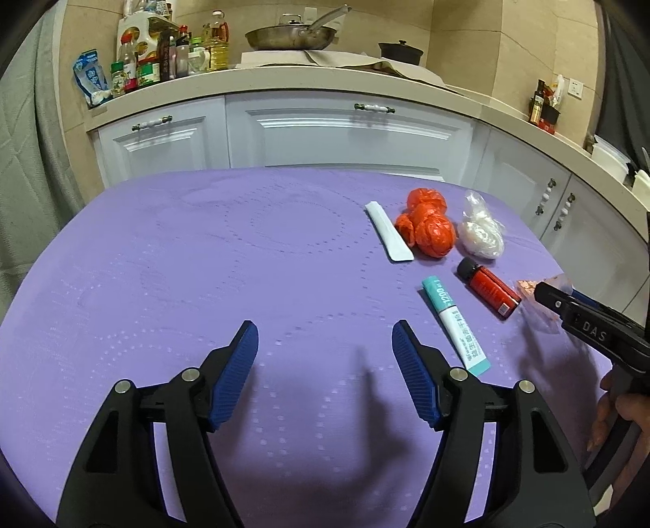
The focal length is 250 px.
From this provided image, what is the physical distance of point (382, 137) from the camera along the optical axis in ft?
2.173

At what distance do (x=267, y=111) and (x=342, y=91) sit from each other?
0.655ft

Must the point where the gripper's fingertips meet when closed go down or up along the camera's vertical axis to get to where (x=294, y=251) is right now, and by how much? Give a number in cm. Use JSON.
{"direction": "up", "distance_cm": 4.5}

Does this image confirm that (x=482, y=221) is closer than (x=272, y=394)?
No

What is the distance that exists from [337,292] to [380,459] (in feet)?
0.420

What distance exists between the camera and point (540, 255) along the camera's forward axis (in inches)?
10.35

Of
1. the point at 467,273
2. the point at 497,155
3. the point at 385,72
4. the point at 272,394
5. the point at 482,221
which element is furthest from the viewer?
the point at 497,155

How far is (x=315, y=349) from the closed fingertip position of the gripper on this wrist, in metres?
0.038

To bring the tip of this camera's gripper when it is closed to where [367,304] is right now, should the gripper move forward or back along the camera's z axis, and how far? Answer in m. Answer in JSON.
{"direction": "forward", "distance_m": 0.060}

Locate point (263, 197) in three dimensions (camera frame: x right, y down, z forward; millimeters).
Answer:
(-80, -82, 303)

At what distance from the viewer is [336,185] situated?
0.340 m

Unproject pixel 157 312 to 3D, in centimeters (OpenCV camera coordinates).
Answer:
(-13.5, 4.0, 16.5)

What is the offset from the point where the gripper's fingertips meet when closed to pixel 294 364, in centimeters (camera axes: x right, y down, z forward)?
(-2.0, 3.0, 2.0)

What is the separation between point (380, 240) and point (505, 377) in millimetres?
178

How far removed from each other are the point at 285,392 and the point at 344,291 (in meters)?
0.093

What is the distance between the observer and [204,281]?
0.638 ft

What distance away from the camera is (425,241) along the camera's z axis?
220 millimetres

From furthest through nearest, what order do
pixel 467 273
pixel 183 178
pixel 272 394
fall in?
pixel 183 178 → pixel 467 273 → pixel 272 394

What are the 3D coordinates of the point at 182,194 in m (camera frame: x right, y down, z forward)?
(-0.205, -0.097, 0.304)

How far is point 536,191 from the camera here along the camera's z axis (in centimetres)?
51.2

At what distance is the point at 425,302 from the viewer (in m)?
0.196

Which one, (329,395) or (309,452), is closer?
(309,452)

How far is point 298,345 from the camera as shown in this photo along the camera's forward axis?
0.161 meters

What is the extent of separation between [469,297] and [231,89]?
63.3cm

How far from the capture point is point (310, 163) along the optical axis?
0.676 m

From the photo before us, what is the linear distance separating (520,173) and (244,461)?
0.872 metres
